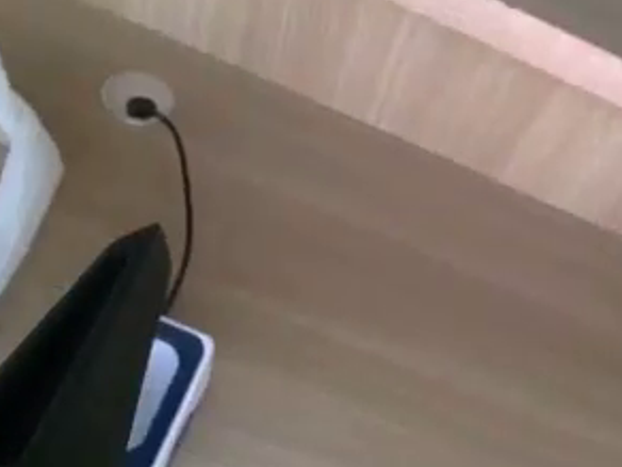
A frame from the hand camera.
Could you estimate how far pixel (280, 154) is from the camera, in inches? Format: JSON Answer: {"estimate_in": 23.2}
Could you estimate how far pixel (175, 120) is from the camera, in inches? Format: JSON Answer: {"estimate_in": 23.0}
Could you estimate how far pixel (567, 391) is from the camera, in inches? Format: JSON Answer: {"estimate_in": 20.9}
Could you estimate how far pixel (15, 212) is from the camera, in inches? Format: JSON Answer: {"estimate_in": 17.1}
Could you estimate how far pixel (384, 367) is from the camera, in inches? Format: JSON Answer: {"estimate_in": 20.0}
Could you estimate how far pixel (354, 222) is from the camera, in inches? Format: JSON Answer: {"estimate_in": 22.5}
